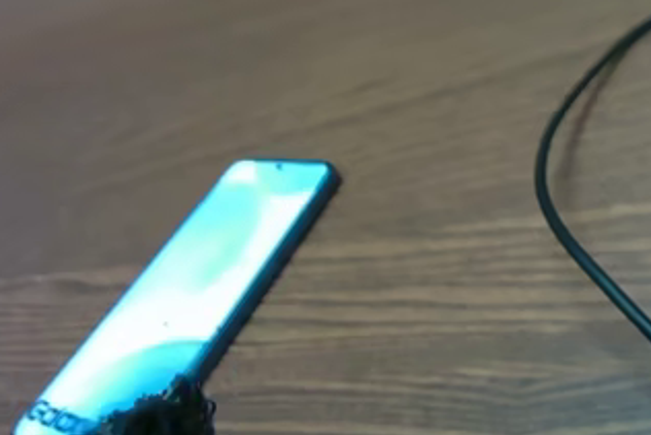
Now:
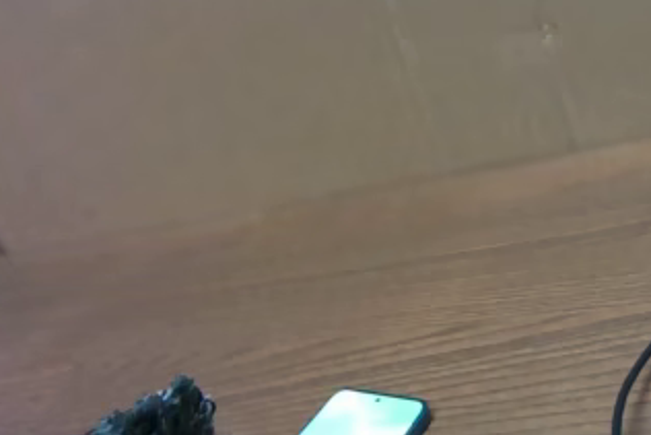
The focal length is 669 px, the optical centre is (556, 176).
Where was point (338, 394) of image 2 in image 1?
[235, 165]
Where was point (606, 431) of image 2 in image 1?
[533, 179]
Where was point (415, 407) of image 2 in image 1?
[319, 170]
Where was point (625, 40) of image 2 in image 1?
out of view
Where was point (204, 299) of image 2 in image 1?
[86, 86]
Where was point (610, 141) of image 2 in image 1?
out of view
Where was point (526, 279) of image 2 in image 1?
[443, 27]
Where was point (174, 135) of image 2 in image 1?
out of view
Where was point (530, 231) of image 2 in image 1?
out of view
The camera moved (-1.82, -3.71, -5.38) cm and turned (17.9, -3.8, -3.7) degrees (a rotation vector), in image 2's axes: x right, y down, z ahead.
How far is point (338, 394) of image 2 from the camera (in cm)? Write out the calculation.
Match in image 1: (235, 165)
Lens distortion: small
Without the rotation = (235, 165) rotated by (-17.9, 3.8, 3.7) degrees = (271, 357)
Shift in x = 271 - 338 = -67 px
Pixels from centre = 271 - 556 = -285 px
Depth = (focal length * move right - pixels from centre * move ahead) / shift = (669 * (-1.82) - (-285) * (-5.38)) / (-67) = (-1217.58 - 1533.3) / (-67) = -2750.88 / (-67) = 41.1 cm
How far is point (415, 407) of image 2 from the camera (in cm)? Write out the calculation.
Match in image 1: (319, 170)
Lens distortion: small
Without the rotation = (319, 170) rotated by (-17.9, 3.8, 3.7) degrees = (353, 369)
Shift in x = 353 - 415 = -62 px
Pixels from centre = 353 - 556 = -203 px
Depth = (focal length * move right - pixels from centre * move ahead) / shift = (669 * (-1.82) - (-203) * (-5.38)) / (-62) = (-1217.58 - 1092.14) / (-62) = -2309.72 / (-62) = 37.3 cm
